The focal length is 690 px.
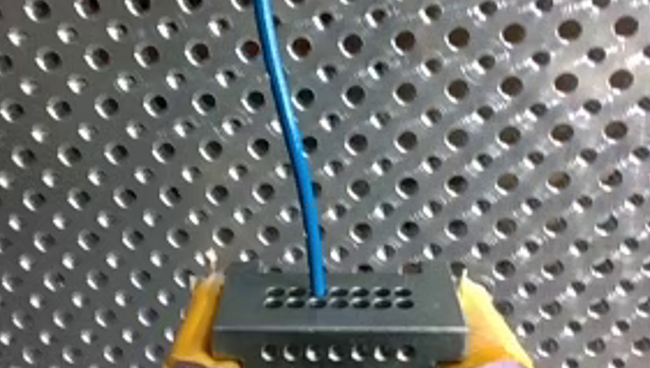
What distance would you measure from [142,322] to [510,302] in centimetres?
16.7

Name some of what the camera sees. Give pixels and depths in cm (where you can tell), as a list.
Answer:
- thin blue cable (290, 140)
- connector (341, 313): 11.4 cm

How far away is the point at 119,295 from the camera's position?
12.53 inches

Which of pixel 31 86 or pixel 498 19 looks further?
pixel 31 86

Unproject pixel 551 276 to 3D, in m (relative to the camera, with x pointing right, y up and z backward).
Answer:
(0.097, -0.040, -0.297)

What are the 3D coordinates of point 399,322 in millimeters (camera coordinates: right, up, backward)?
(12, -22, -112)

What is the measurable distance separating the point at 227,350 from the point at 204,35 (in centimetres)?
18.1

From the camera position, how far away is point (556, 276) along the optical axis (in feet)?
0.973

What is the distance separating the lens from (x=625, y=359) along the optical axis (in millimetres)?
309

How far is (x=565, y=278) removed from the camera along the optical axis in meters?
0.296

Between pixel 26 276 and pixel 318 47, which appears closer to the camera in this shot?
pixel 318 47

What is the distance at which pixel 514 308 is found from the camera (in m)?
0.304

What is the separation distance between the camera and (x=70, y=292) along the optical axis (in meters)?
0.318

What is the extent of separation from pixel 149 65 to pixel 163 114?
0.065 feet

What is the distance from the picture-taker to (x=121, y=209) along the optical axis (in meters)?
0.300

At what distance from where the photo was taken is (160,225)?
0.302m

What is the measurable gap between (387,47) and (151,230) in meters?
0.128
